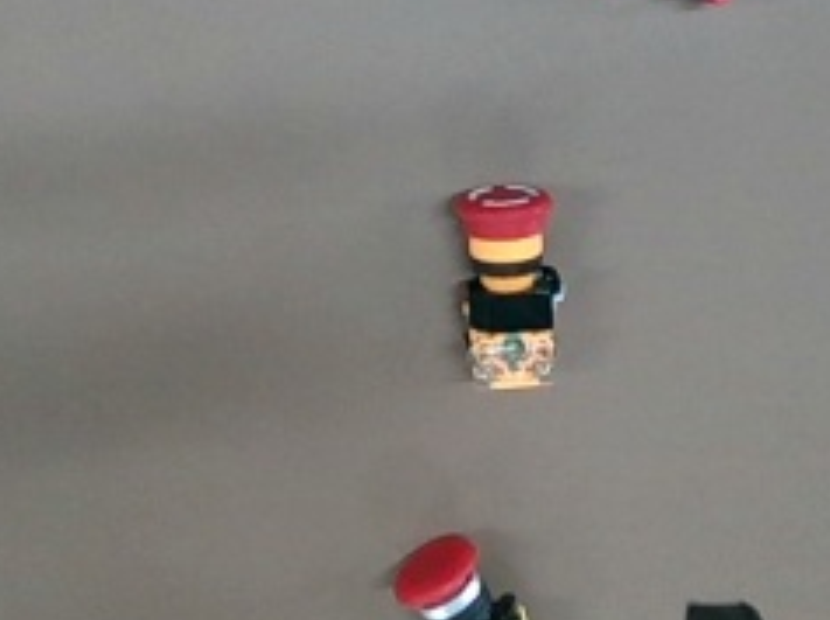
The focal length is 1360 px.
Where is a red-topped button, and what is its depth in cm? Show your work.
Location: (432, 579)
Opposite edges: (406, 605), (468, 544)
Apparent size = sqrt((468 - 406)**2 + (605 - 544)**2) = 87 px
Actual size ~ 3.5 cm
Distance = focal length * actual size / apparent size = 1360 * 3.5 / 87 = 54.7 cm
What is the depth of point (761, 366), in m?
0.56
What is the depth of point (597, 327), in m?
0.56
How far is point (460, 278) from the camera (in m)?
0.56
